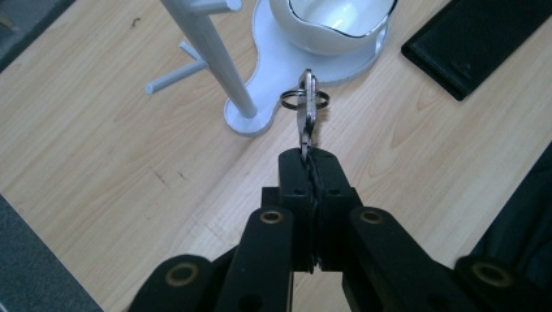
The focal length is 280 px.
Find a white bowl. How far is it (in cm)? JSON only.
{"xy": [323, 16], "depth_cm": 34.5}
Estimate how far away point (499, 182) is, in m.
0.30
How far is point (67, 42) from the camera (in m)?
0.39
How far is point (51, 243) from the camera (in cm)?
33.3
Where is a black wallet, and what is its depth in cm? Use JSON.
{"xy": [475, 31], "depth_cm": 32.5}
